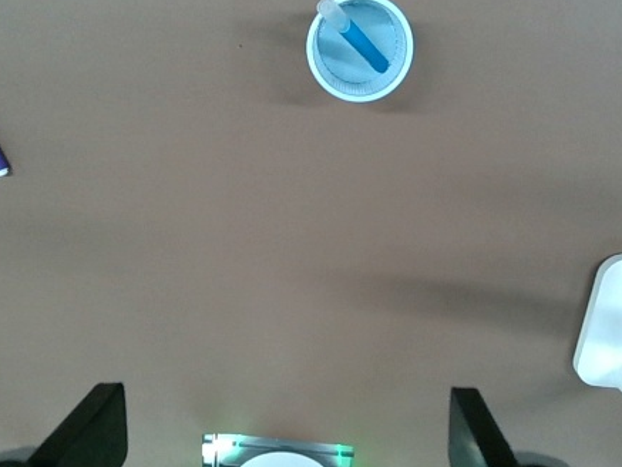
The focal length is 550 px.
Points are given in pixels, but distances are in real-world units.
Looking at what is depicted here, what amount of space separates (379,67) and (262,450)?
0.509 m

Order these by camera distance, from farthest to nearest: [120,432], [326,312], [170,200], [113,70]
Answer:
[326,312] > [170,200] > [113,70] > [120,432]

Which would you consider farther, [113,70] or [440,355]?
[440,355]

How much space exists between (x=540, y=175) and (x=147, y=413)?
56.1 centimetres

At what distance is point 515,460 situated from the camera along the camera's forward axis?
0.389 ft

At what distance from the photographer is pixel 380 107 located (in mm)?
566

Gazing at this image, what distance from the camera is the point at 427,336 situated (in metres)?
0.663

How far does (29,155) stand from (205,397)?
357 millimetres

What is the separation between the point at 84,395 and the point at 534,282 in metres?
0.572

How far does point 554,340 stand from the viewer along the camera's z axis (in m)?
0.656

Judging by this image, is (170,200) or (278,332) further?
(278,332)

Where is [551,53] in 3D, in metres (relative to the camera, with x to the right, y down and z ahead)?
(0.243, -0.182, 0.535)

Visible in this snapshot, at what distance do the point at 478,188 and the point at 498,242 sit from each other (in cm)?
6.9

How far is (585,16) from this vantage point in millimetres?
521

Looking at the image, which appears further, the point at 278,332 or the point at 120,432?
the point at 278,332

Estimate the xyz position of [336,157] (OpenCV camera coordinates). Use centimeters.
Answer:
(2.8, -8.2, 58.8)

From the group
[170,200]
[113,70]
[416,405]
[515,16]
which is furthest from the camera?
[416,405]

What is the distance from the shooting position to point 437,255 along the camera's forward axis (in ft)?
2.046

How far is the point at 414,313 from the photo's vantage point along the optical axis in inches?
25.68

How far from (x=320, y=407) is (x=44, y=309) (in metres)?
0.358

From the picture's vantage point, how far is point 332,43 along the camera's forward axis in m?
0.540

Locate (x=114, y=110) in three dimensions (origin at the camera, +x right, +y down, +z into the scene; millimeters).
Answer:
(-208, -131, 582)

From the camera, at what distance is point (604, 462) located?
0.717 meters
